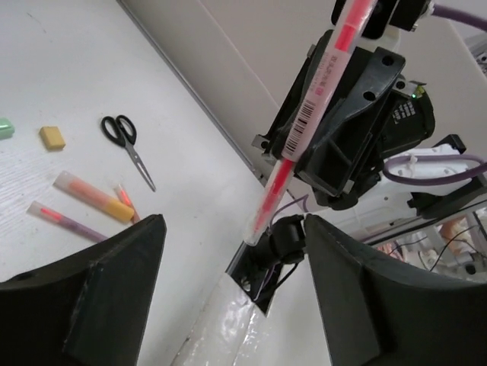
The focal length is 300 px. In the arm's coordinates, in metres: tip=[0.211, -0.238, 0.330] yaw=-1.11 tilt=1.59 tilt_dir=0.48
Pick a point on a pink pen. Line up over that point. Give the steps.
Pink pen: pixel (355, 14)
Going straight down, the gripper lands at: (38, 341)
Error right in the picture: about -0.024 m, after correcting for the viewing angle (in raw pixels, the point is right of the landing spot)
Error up in the picture: about 0.030 m
Picture right, in the arm's axes = (cos(yaw), sin(yaw)) = (cos(-1.11), sin(-1.11)) = (0.445, -0.896)
Picture up, in the arm's axes = (-sin(yaw), cos(yaw)) = (0.896, 0.445)
Move = error right * picture right + error up * picture up = -0.024 * (0.445, -0.896) + 0.030 * (0.896, 0.445) = (0.016, 0.035) m
Target = tip + move = (0.211, -0.238) + (0.016, 0.035) = (0.227, -0.203) m
Length of the move = sqrt(0.016^2 + 0.035^2) = 0.038 m
Already lined up (within 0.02 m)? 0.038 >= 0.02, so no
